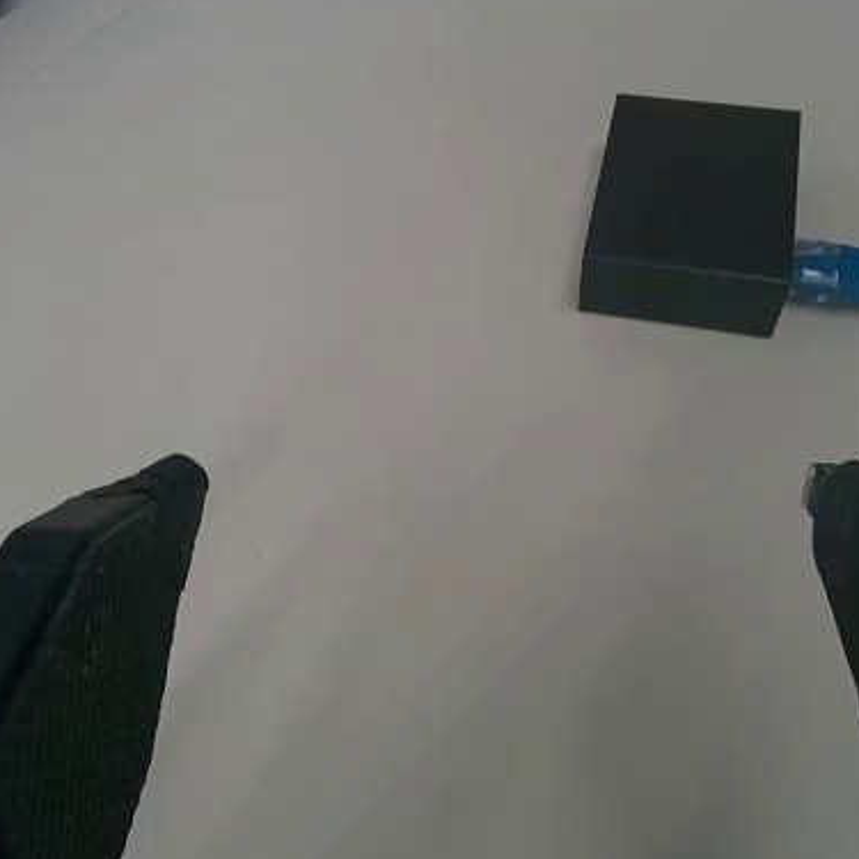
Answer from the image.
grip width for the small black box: 4.2 cm
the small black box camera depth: 19.3 cm
